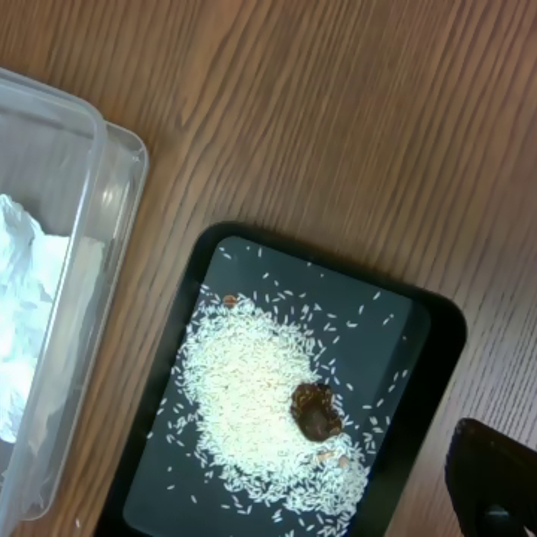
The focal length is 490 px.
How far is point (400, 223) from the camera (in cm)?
35.1
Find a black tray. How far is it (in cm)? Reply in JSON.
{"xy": [419, 336], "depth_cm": 35.4}
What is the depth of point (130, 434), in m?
0.385
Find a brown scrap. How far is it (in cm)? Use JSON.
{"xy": [315, 413], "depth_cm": 36.1}
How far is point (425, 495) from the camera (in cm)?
36.2
